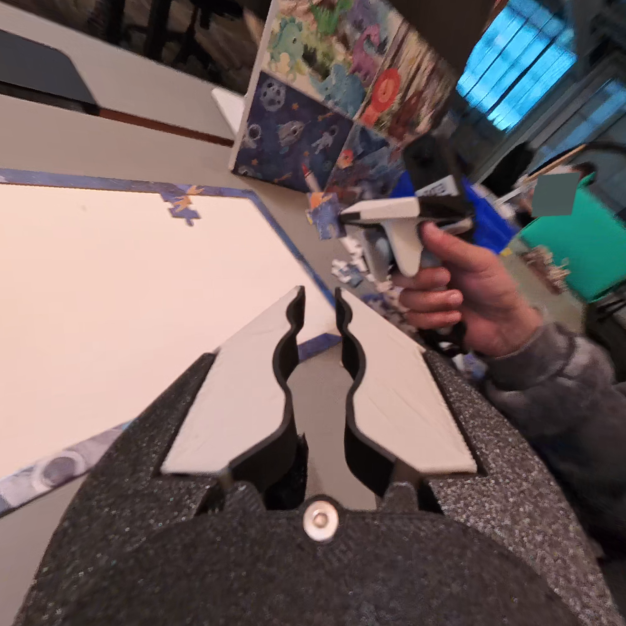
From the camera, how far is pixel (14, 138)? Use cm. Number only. 24.7
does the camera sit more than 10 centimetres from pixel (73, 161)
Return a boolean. true
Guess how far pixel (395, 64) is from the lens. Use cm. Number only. 39.7
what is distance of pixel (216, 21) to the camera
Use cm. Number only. 305.7
